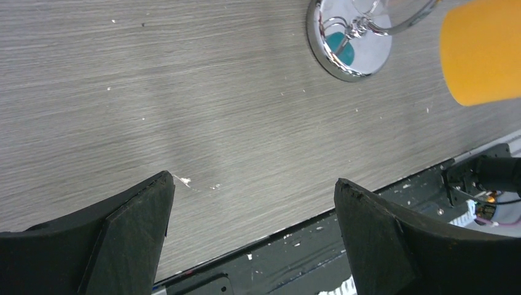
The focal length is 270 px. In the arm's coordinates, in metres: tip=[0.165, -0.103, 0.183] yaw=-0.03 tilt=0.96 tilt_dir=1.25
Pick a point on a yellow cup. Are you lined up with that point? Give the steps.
Yellow cup: at (480, 36)
Going straight down, the gripper lands at: (200, 167)
Error right in the picture ≈ 0.157 m
Error up in the picture ≈ 0.098 m
Picture right, in the arm's axes = (cos(yaw), sin(yaw)) = (cos(-0.03), sin(-0.03)) = (1.000, -0.030)
Picture up, in the arm's axes = (-sin(yaw), cos(yaw)) = (0.030, 1.000)
Move = error right × picture right + error up × picture up = 0.157 × (1.000, -0.030) + 0.098 × (0.030, 1.000) = (0.160, 0.093) m
New position = tip + move = (0.165, -0.103) + (0.160, 0.093) = (0.325, -0.010) m
Length of the move = √(0.160² + 0.093²) = 0.185 m
Lined up (within 0.02 m)? 0.185 ≥ 0.02, so no
